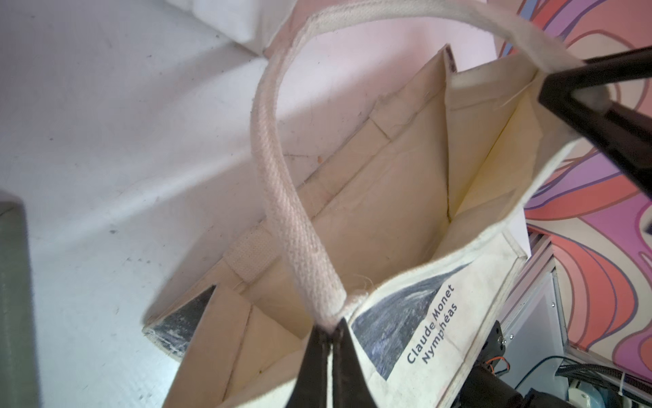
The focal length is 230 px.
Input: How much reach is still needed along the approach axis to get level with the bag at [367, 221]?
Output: 13.8 centimetres more.
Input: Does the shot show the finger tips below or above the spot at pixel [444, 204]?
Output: In the shot, the finger tips are below the spot at pixel [444, 204].
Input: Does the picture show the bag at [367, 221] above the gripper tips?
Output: Yes.
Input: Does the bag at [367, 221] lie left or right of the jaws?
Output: Pretty sure it's right.
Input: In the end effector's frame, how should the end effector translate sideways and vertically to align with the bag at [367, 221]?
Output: Shift 4.2 centimetres right and 3.6 centimetres down.
